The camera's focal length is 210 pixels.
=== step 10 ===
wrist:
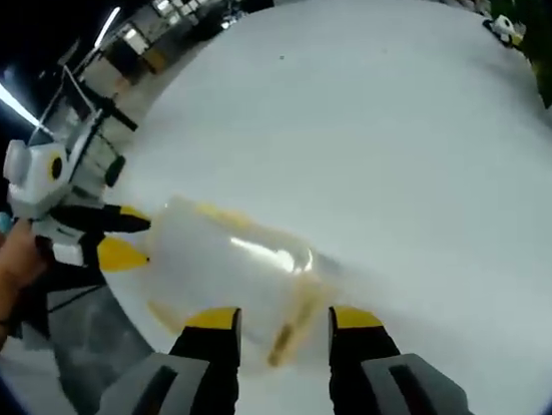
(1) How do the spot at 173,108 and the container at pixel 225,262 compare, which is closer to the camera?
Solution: the container at pixel 225,262
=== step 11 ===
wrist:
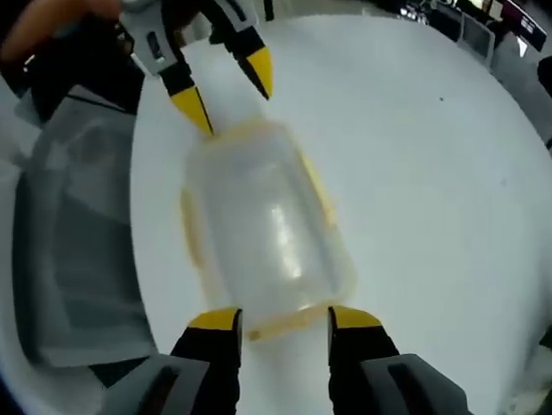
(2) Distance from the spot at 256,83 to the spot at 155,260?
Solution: 0.228 metres
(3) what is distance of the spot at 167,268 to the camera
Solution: 0.221 metres
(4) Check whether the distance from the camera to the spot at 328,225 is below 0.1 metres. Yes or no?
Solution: no
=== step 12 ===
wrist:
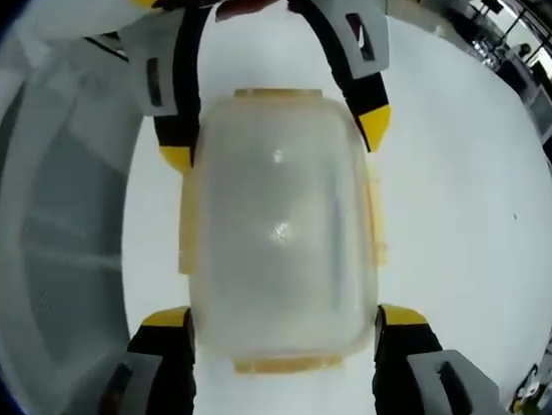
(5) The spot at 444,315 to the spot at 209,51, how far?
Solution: 0.461 metres
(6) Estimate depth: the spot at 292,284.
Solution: 0.134 metres
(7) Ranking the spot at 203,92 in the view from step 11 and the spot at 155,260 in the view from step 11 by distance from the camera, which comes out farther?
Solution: the spot at 203,92 in the view from step 11
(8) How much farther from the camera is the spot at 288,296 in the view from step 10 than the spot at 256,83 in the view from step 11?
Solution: 0.033 metres
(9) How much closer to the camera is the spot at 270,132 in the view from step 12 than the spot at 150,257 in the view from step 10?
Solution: 0.142 metres
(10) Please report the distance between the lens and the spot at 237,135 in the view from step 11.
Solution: 0.281 metres
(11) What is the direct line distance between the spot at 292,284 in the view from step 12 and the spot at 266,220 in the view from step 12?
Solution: 0.046 metres
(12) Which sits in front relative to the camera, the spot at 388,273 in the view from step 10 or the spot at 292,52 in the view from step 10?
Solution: the spot at 388,273 in the view from step 10
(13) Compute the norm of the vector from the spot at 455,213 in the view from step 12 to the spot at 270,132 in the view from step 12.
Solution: 0.232 metres
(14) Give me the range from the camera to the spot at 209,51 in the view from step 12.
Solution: 0.237 metres
